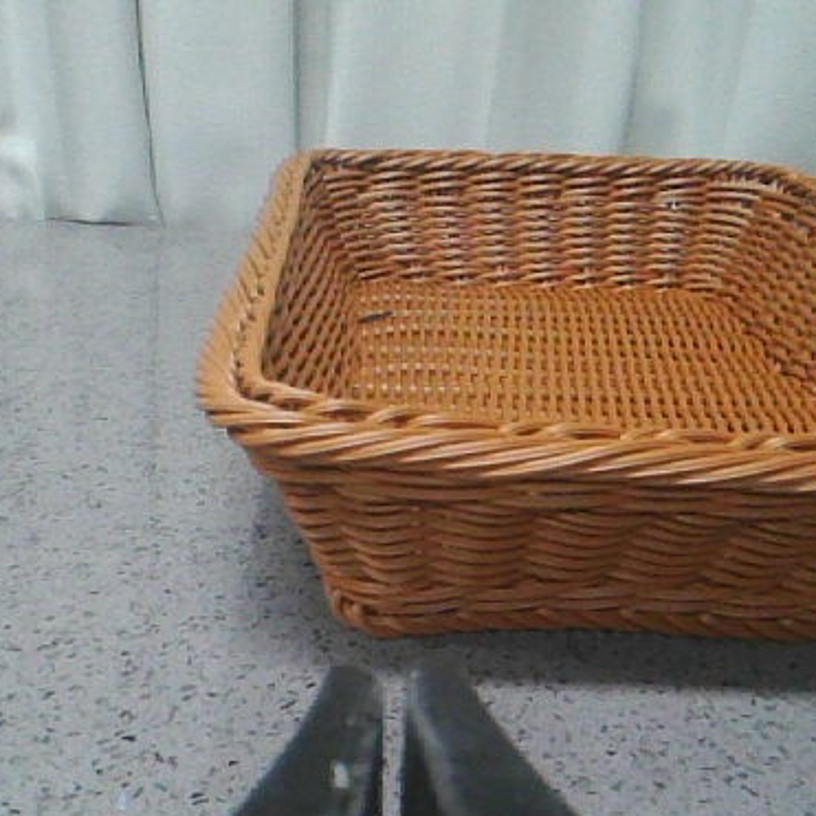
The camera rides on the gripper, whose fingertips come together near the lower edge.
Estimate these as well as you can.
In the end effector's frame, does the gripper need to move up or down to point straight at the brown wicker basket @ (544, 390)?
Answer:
The gripper should go down.
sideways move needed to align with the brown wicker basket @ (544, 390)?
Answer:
Should be 6.2 cm right.
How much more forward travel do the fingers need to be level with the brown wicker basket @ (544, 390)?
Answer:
Roughly 29.1 cm ahead of the tips.
